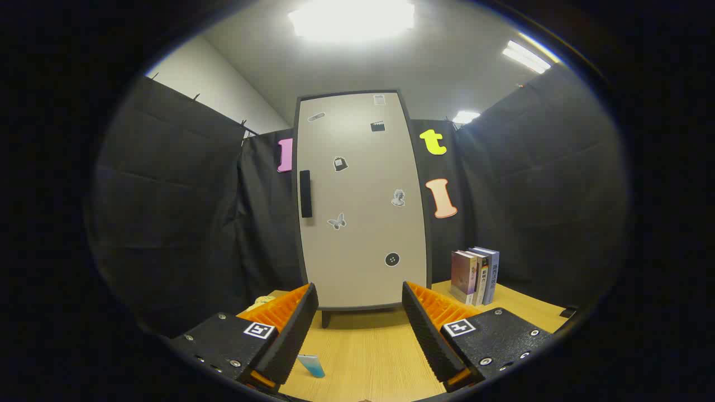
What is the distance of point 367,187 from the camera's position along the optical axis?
0.478 metres

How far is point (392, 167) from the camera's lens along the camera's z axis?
479 mm

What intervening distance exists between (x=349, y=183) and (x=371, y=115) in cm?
25.8

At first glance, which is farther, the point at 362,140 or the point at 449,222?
the point at 449,222

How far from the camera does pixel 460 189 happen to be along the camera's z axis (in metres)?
1.172

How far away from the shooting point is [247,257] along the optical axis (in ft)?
3.593

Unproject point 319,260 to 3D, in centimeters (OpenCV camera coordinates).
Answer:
(-11.2, 15.9, 45.8)

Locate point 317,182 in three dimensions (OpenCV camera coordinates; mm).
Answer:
(-119, -81, 481)

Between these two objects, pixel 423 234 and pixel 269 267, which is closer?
pixel 423 234

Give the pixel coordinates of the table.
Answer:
(363, 352)

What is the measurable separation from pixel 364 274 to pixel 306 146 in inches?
17.53

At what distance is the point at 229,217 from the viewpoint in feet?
3.559

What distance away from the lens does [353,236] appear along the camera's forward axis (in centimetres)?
46.7

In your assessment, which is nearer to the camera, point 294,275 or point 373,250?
point 373,250

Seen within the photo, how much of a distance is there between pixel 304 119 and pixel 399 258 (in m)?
0.551

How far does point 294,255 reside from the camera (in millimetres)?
1175

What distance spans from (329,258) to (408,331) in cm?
37.4

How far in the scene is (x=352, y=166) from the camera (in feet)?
1.582
